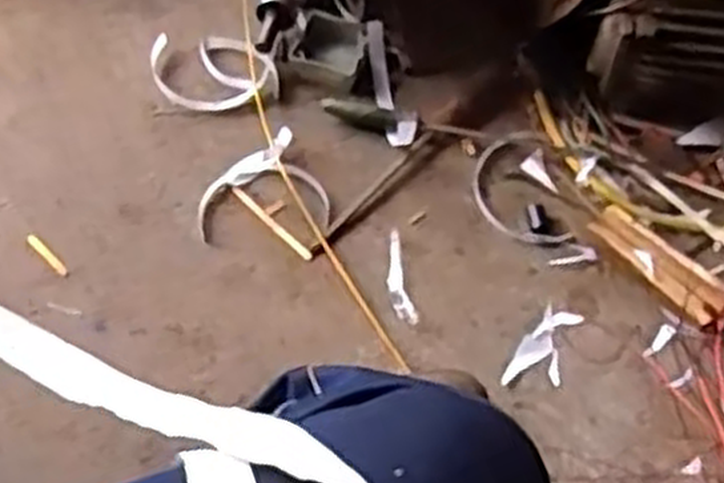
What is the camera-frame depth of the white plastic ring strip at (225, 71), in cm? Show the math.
Edge pixels: (149, 72), (279, 80)
Physical size parallel to the image plane: about 14.2 cm
Apparent size = sqrt((279 - 149)^2 + (80 - 72)^2) = 130 px
Focal length: about 1030 px
Distance from the camera = focal length * physical size / apparent size = 1030 * 14.2 / 130 = 112.5 cm
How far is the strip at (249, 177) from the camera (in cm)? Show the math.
Edge pixels: (196, 207), (334, 207)
Physical size parallel to the image plane: about 13.7 cm
Apparent size = 334 - 196 = 138 px
Distance from the camera = focal length * physical size / apparent size = 1030 * 13.7 / 138 = 102.3 cm
